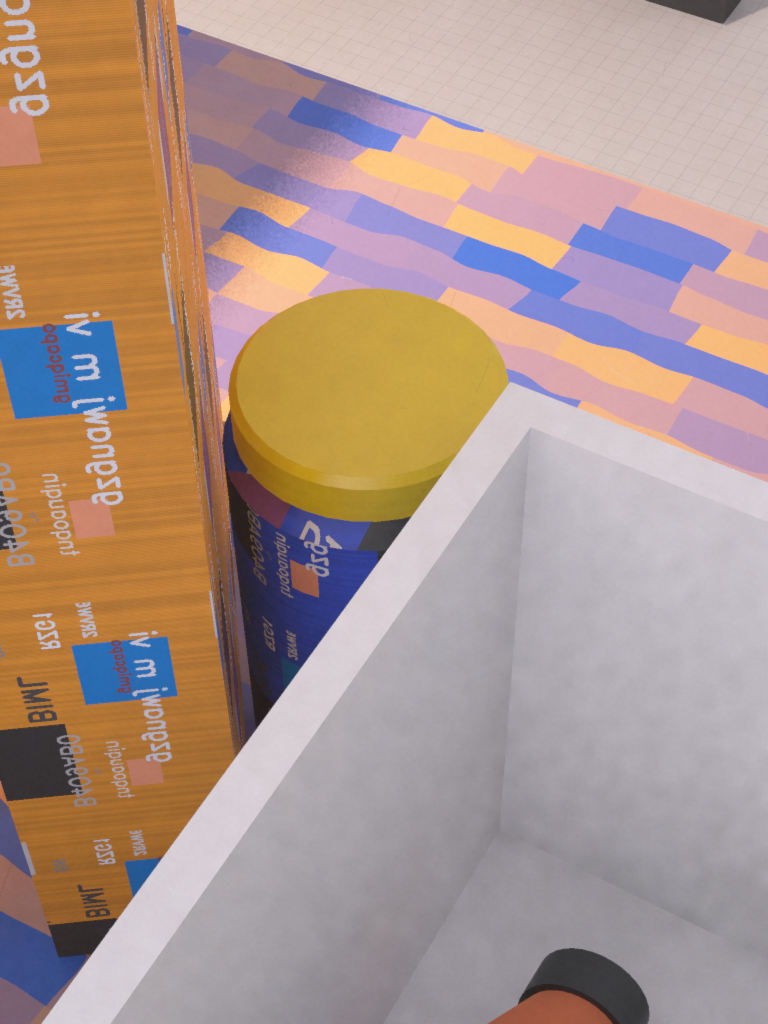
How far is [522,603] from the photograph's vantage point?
42.1cm

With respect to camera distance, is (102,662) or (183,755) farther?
(183,755)

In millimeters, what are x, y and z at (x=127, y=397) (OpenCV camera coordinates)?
(-46, -21, 322)

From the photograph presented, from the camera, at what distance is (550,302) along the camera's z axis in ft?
2.12

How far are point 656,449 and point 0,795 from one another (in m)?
0.24

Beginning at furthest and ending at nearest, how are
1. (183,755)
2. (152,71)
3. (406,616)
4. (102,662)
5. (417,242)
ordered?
1. (417,242)
2. (183,755)
3. (102,662)
4. (406,616)
5. (152,71)

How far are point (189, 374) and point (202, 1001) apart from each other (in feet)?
0.40

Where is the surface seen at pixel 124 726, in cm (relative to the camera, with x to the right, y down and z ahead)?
(-5.9, 4.8, 40.1)

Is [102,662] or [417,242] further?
[417,242]

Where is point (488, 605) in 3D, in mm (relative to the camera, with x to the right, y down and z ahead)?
(23, 21, 400)

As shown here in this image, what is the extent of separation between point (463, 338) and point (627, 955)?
175 mm

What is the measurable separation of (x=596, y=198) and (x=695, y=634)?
0.33 meters

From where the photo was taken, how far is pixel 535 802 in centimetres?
48.2

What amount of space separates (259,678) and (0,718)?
99mm

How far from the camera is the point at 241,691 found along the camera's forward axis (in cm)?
53.2

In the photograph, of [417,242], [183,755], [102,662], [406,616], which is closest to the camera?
[406,616]

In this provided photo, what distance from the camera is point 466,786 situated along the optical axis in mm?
448

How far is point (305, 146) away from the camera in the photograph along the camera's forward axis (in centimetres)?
70.6

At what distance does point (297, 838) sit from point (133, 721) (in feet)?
0.24

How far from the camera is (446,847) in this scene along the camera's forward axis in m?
0.45

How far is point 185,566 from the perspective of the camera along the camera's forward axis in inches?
14.19

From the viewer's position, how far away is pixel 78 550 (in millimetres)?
353
